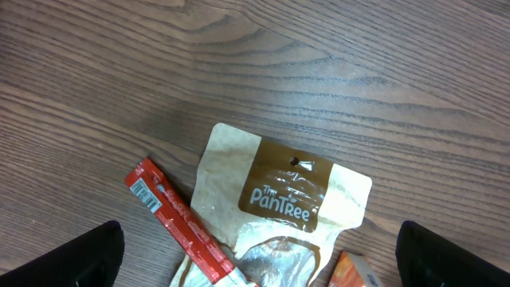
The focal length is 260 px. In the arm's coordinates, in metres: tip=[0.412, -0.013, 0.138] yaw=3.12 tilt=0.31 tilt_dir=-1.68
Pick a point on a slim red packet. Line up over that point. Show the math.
Slim red packet: at (147, 183)
Spot straight below the gripper: (250, 161)
Error right in the image ≈ -0.092 m
Error up in the image ≈ -0.022 m
Image right, in the arm's axes = (cos(yaw), sin(yaw)) = (cos(3.12), sin(3.12)) = (-1.000, 0.022)
Image up, in the arm's axes = (-sin(yaw), cos(yaw)) = (-0.022, -1.000)
Move = error right × image right + error up × image up = -0.092 × (-1.000, 0.022) + (-0.022) × (-0.022, -1.000) = (0.092, 0.020) m
Target = tip + move = (0.412, -0.013) + (0.092, 0.020) = (0.504, 0.007) m
Distance to move = √(0.092² + 0.020²) = 0.094 m
Already lined up (within 0.02 m)? 0.094 ≥ 0.02, so no
